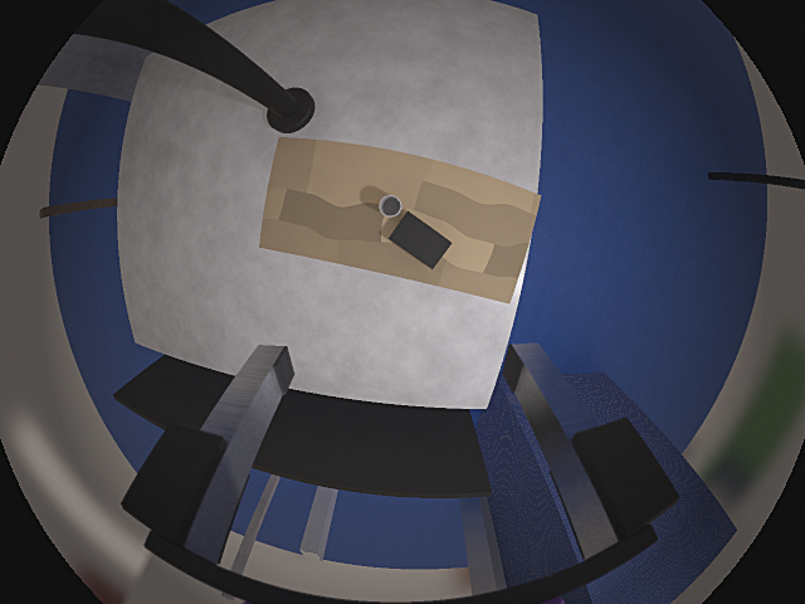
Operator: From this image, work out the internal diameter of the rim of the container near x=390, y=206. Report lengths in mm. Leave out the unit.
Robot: 31
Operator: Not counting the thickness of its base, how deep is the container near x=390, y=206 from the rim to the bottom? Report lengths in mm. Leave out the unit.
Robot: 40
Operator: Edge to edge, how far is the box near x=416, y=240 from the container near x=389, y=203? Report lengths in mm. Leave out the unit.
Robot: 9
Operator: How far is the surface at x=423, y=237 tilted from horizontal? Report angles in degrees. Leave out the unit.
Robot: 0
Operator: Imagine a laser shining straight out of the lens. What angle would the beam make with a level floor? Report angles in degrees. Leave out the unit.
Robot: 72
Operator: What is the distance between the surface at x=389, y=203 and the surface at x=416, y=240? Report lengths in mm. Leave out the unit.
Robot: 79
